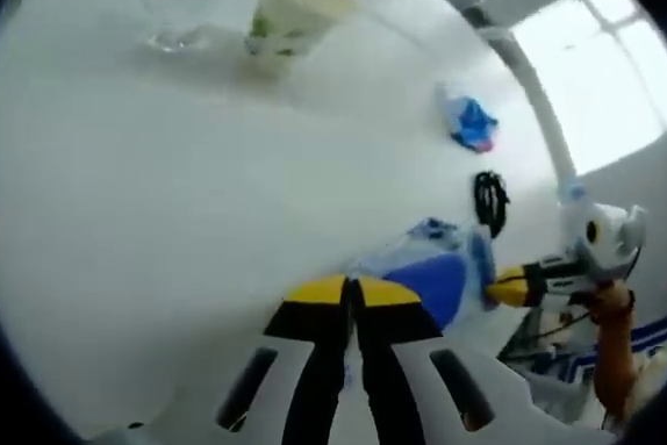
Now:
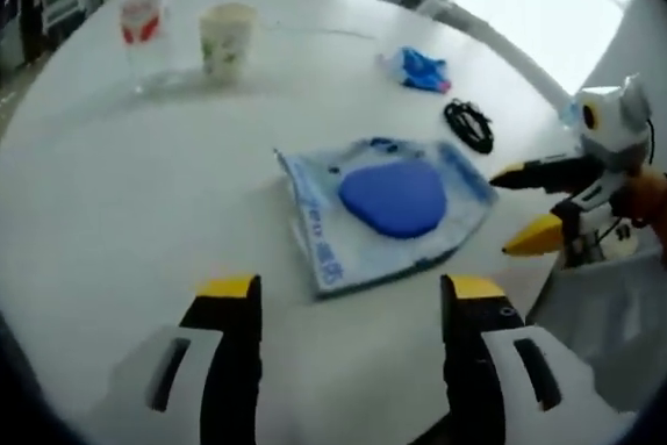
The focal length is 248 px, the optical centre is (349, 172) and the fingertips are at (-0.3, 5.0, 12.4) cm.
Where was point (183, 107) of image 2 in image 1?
[205, 94]
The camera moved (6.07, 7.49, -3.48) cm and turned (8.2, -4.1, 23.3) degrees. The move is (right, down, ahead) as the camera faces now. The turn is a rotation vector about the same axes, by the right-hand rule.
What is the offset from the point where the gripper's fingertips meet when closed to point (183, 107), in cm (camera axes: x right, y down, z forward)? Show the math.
In image 1: (205, 94)
Lens distortion: too large to triangulate
Depth ≈ 20.0 cm
Right of the camera ≈ -16.6 cm
Down from the camera ≈ -6.5 cm
Offset = (right, down, depth) - fingertips = (-16.6, -6.5, 20.0) - (-0.3, 5.0, 12.4) = (-16.3, -11.5, 7.6) cm
Would the fingertips close on that exact spot? no
